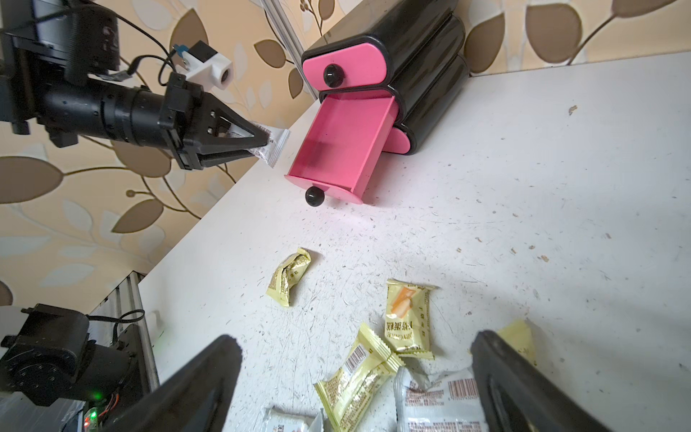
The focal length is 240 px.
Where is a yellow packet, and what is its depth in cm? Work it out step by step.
Position in the image: (406, 333)
Opposite edges: (385, 318), (429, 319)
Size in the image = sqrt((429 - 385)^2 + (319 - 318)^2) = 44 px
Physical size: about 4.3 cm
Distance = focal length * physical size / size in the image = 240 * 4.3 / 44 = 23.5 cm
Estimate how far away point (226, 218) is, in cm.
57.3
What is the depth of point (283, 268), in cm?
35.1
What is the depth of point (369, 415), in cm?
22.1
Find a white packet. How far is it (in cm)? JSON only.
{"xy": [437, 401], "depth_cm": 19.1}
